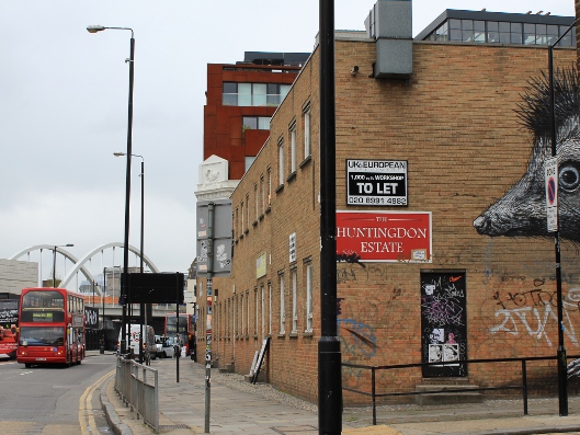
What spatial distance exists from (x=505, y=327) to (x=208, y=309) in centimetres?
665

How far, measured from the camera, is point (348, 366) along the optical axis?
17.2m

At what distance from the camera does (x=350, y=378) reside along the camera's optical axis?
18.4 meters

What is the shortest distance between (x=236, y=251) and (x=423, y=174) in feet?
68.5

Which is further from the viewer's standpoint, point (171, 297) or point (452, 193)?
point (171, 297)

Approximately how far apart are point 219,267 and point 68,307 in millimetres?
36017

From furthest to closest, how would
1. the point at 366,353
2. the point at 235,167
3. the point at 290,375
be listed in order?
1. the point at 235,167
2. the point at 290,375
3. the point at 366,353

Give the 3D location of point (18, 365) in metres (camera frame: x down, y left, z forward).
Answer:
(8.60, 15.81, 54.66)

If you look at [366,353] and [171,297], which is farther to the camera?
[171,297]

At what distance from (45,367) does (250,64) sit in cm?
3139

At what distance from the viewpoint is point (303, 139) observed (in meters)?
22.6

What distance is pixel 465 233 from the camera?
19.4 meters

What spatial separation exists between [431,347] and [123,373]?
7.75m

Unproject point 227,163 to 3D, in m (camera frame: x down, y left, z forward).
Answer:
(-3.55, 4.13, 62.08)

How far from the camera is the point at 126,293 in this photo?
27.8 m

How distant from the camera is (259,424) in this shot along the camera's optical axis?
52.9 ft

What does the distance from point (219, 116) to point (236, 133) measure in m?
1.79

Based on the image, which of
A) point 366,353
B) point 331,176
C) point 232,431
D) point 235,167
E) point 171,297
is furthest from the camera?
point 235,167

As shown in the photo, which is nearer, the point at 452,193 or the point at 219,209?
the point at 219,209

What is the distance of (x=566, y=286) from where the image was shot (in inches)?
766

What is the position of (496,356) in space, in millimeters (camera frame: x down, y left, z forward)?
(2810, -4159, 18921)

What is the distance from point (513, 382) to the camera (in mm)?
18779

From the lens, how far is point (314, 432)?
14668mm
